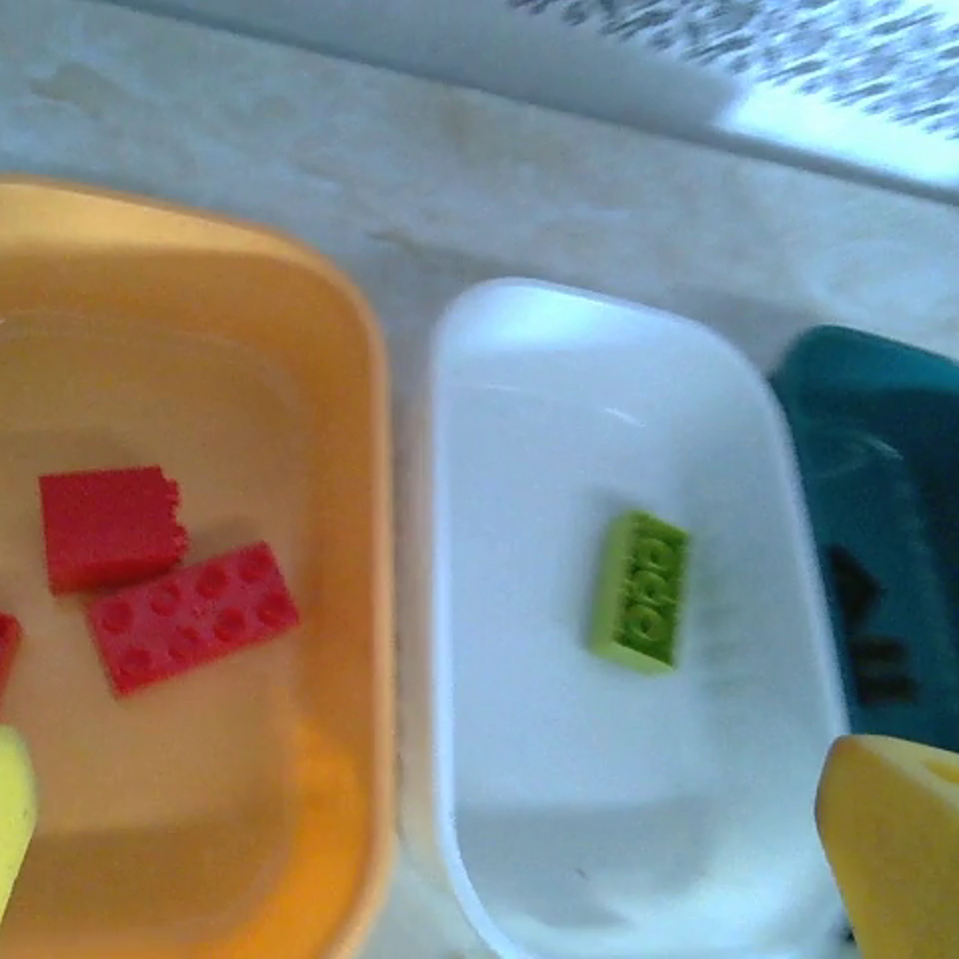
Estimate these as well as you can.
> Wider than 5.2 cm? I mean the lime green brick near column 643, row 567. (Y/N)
N
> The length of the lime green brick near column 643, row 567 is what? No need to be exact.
7 cm
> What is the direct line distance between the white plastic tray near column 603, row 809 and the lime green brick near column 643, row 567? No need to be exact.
10 cm
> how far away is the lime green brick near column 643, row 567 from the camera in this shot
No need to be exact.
34 cm
